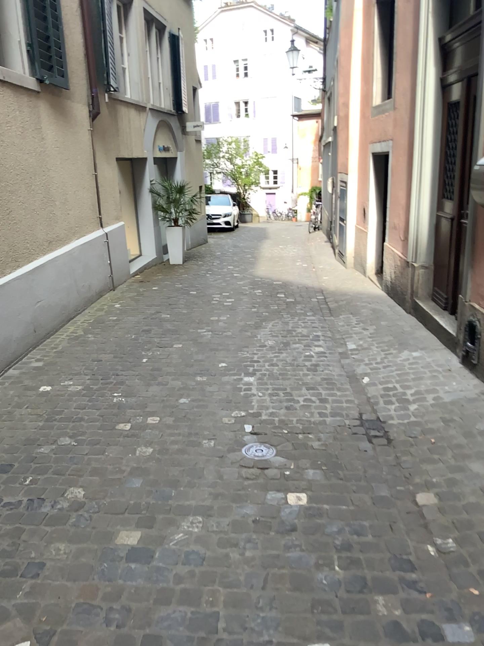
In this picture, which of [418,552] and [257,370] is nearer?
[418,552]

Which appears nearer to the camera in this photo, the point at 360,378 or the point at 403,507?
the point at 403,507

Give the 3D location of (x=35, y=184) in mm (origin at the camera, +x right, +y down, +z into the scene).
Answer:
(-1882, -1204, 4906)

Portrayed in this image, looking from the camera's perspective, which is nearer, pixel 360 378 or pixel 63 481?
pixel 63 481

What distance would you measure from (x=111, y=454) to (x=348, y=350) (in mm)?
2371

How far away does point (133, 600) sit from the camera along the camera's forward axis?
1.91 m

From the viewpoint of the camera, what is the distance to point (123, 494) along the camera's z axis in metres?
2.56

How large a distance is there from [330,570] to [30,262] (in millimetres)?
3818

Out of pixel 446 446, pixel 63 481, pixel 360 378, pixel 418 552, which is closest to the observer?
pixel 418 552

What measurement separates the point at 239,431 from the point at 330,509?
90cm

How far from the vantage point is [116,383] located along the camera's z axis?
13.0 feet

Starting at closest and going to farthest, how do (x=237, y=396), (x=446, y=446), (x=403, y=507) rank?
(x=403, y=507)
(x=446, y=446)
(x=237, y=396)

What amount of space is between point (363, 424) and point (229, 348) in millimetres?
1736

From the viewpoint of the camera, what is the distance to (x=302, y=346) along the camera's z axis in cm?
478

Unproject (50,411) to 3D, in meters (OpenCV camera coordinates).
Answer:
(-1.25, 0.62, 3.51)

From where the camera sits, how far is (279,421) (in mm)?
3338

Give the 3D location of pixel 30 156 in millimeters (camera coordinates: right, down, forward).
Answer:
(-1899, -1436, 4832)

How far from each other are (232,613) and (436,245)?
13.0ft

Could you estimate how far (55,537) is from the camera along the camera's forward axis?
2250mm

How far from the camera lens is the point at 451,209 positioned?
466 centimetres

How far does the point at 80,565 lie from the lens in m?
2.09

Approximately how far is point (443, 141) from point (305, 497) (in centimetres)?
363

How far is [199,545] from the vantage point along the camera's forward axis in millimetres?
2207
